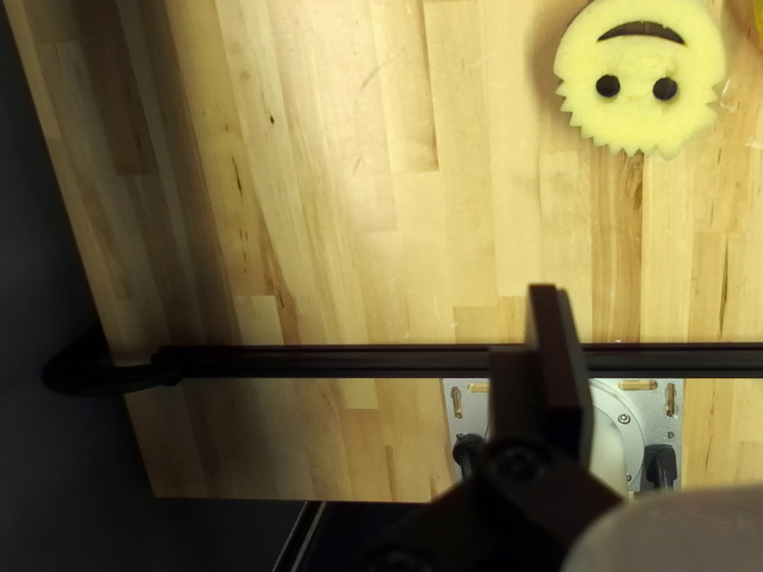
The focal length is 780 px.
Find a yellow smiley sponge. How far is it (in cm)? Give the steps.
Location: (641, 56)
Edge pixels: (555, 59), (721, 79)
Size in the image = √((721 − 555)² + (79 − 59)²) = 167 px
True size ≈ 10.0 cm
Distance = focal length × true size / size in the image = 780 × 10.0 / 167 = 46.7 cm
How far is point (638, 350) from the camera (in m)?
0.585
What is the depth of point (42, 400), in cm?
61.8
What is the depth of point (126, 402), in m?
0.710
